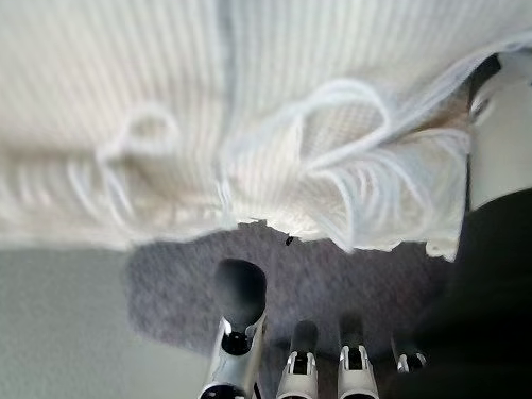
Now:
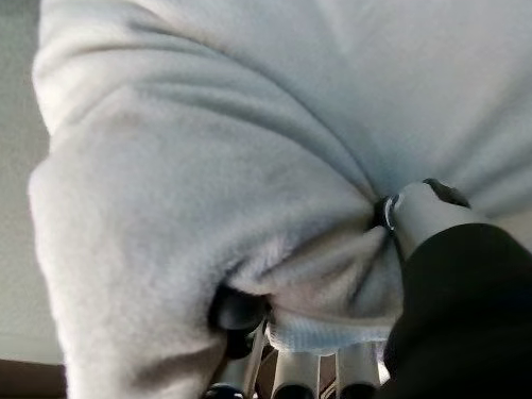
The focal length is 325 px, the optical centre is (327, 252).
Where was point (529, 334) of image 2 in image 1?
on the gripper
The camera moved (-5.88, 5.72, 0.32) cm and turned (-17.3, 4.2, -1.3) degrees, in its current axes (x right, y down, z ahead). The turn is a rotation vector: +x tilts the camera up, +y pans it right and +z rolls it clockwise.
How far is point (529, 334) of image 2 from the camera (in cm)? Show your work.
Match in image 1: it moves with the camera, so can't triangulate
Estimated depth ≈ 4.6 cm
